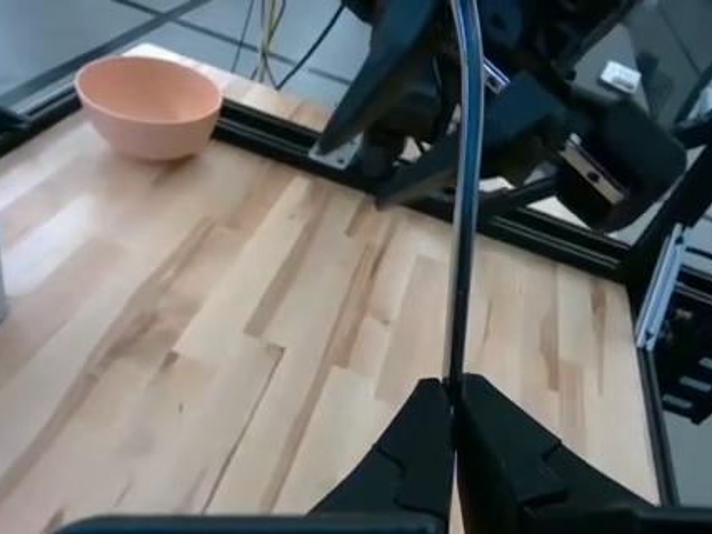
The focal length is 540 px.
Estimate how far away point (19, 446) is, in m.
0.370
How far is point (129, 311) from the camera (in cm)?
47.2
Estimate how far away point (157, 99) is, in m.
0.648
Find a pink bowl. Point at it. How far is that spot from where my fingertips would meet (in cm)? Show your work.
Where the fingertips would meet: at (445, 399), depth ≈ 11.0 cm
Pink bowl: at (150, 100), depth ≈ 64.5 cm
Forward = object depth − fingertip depth = 64.5 − 11.0 = 53.5 cm
Right of the fingertips ≈ -30.4 cm
Down from the fingertips ≈ -26.5 cm
Straight-line distance = √(forward² + right² + down²) = √(53.5² + (-30.4)² + (-26.5)²) = 67.0 cm
